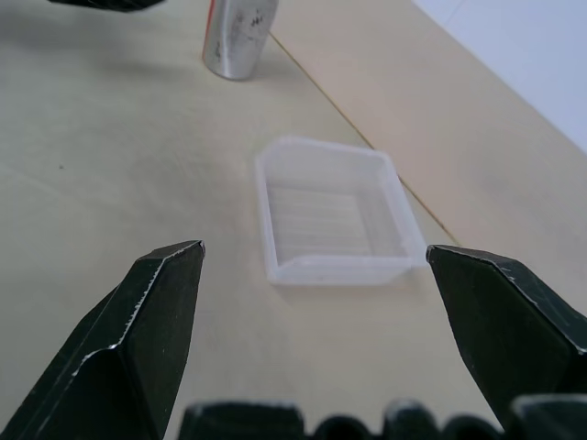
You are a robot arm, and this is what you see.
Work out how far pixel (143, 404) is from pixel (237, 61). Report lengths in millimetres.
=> 326
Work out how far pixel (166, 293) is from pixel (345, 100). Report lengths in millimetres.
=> 384
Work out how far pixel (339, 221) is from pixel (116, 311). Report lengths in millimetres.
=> 244
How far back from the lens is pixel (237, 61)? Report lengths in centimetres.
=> 33.5
